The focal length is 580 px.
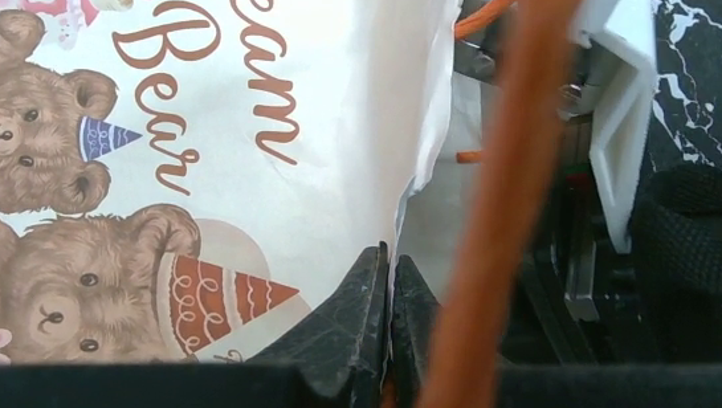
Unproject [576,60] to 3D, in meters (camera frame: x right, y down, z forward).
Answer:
(0.048, -0.032, 0.122)

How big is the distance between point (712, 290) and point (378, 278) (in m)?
0.09

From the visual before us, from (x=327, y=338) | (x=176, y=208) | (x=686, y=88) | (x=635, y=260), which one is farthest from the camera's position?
(x=686, y=88)

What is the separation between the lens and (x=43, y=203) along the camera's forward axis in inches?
9.76

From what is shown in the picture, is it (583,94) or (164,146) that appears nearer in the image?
(583,94)

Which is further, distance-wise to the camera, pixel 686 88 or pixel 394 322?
pixel 686 88

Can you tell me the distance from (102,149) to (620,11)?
214 mm

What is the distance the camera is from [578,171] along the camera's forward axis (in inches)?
5.76

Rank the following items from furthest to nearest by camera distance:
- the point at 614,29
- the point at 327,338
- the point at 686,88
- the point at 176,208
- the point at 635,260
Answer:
the point at 686,88 → the point at 176,208 → the point at 635,260 → the point at 614,29 → the point at 327,338

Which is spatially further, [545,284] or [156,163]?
[156,163]

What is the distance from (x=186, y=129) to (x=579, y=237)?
17.4 cm

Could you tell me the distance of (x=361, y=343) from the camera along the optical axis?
8.6 centimetres

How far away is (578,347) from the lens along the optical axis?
15.4cm

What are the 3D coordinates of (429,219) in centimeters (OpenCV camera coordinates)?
(3.4, 0.7, 27.6)

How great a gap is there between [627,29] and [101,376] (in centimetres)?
11.6

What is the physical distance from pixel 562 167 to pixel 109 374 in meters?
0.14

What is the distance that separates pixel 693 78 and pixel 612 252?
0.617ft

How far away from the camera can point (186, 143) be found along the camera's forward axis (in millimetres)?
251

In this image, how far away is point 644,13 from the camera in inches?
4.61

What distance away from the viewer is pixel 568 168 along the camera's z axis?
149 mm

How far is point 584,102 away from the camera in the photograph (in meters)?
0.13

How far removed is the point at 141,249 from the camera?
242 millimetres

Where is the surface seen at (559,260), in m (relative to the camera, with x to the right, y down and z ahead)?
(0.052, 0.015, 0.145)
